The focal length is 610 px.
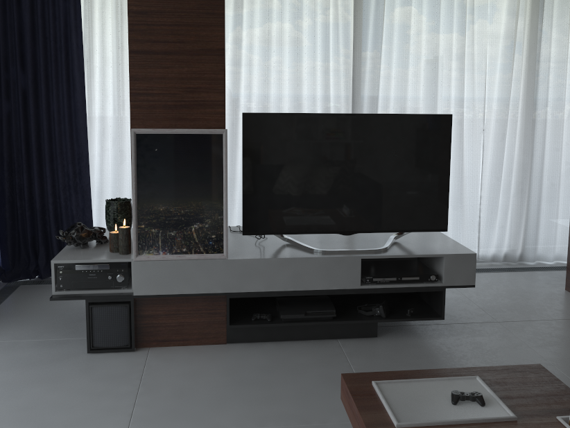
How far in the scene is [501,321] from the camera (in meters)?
3.86

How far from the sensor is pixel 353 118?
3.49 m

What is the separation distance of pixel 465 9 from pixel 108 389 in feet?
12.3

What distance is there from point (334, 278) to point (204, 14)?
5.20 feet

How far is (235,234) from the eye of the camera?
394 cm

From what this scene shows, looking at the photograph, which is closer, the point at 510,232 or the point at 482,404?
the point at 482,404

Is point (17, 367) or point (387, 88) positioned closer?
point (17, 367)

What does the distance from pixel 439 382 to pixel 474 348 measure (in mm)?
1283

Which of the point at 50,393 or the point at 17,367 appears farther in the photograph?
the point at 17,367

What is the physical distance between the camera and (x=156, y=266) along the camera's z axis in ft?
10.9

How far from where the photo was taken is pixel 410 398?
84.5 inches

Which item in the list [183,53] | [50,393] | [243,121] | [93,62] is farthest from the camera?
[93,62]

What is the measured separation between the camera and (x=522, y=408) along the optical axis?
2.09 m

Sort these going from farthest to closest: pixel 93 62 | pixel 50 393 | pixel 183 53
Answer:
pixel 93 62 > pixel 183 53 > pixel 50 393

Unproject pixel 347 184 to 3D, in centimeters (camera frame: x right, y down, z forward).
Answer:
(37, -17, 356)

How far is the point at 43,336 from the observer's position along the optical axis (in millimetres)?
3604

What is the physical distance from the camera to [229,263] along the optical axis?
3.35 metres

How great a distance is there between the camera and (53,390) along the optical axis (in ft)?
9.66

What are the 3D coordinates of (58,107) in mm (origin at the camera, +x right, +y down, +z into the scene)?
(-1666, -788, 4504)

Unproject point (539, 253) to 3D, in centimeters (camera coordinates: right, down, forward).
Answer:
(219, 34, 525)

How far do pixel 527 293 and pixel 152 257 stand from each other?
2.70 meters

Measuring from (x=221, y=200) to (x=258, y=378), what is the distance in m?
0.94

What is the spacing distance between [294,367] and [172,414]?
2.36ft
